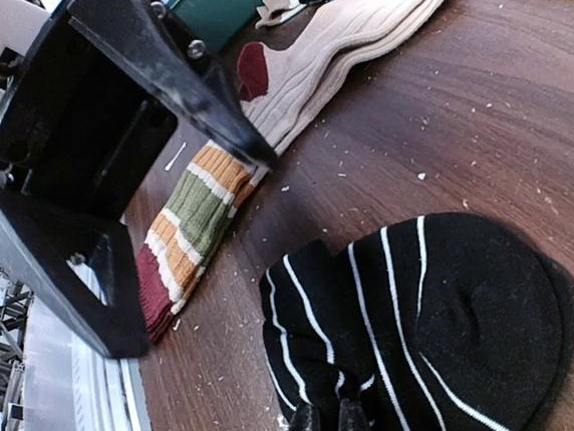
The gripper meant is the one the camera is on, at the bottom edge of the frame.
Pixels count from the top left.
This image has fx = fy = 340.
range to the cream sock at pixel x=331, y=55 from gripper tips - 17 cm.
